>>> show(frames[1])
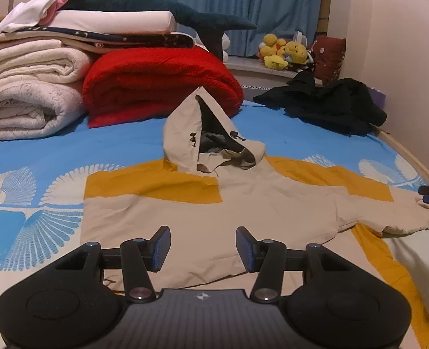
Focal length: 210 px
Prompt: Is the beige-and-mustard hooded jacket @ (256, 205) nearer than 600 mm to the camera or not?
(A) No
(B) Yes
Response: (B) Yes

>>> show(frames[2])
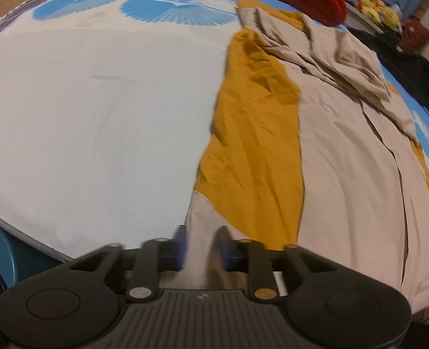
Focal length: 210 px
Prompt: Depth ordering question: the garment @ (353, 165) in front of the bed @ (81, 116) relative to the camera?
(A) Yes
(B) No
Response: (B) No

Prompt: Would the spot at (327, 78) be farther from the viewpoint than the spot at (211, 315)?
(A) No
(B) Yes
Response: (B) Yes

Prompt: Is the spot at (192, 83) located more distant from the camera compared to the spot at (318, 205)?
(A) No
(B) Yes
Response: (B) Yes

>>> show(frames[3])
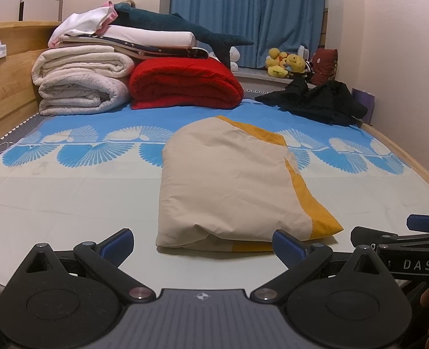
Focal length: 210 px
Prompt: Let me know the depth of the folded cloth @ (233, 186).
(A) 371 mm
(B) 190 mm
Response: (A) 371 mm

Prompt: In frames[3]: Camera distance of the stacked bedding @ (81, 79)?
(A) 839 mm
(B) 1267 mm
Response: (A) 839 mm

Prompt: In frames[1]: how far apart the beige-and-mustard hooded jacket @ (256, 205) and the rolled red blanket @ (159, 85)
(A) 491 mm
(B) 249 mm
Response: (A) 491 mm

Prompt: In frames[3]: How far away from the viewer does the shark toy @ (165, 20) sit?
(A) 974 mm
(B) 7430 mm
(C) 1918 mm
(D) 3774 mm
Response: (A) 974 mm

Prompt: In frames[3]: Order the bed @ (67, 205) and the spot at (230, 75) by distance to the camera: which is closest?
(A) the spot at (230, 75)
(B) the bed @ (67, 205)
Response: (B) the bed @ (67, 205)

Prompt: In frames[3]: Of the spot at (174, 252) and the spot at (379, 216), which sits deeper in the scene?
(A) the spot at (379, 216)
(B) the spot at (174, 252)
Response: (A) the spot at (379, 216)

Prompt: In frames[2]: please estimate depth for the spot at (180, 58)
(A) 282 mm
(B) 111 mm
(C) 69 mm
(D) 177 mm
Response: (A) 282 mm

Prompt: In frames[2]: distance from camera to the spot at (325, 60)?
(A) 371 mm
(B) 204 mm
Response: (A) 371 mm

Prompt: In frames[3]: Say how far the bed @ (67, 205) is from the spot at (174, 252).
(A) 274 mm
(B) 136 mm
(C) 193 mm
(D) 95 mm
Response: (A) 274 mm

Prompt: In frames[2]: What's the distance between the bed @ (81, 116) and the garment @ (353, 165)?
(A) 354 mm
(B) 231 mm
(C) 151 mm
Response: (A) 354 mm

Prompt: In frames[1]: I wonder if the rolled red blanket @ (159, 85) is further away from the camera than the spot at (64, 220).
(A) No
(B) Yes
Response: (B) Yes

